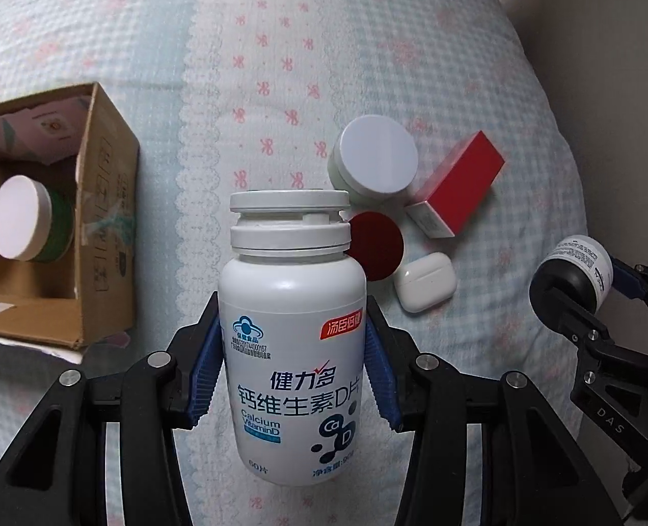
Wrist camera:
Is it the white bottle at (292, 359) or the bedspread at (345, 12) that's farther from the camera?
bedspread
Please tell me the depth of the surface at (145, 131) as seen from the camera. [cm]
22.4
Which is at a greater distance from the camera, the surface at (373, 20) or the surface at (226, 66)?
surface at (373, 20)
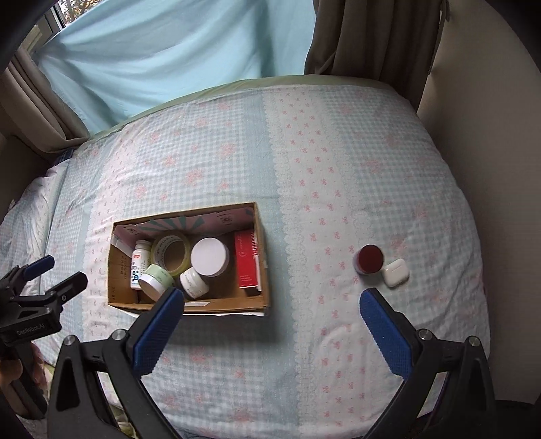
Is it the blue checked quilt at (304, 152) or the red-lidded jar at (369, 259) that's farther from the camera?
blue checked quilt
Please tell me the depth of the surface at (180, 384) as seen from the camera. [cm]
30.3
Which is at a greater distance from the camera, the surface at (242, 70) or the white earbud case at (395, 273)?
surface at (242, 70)
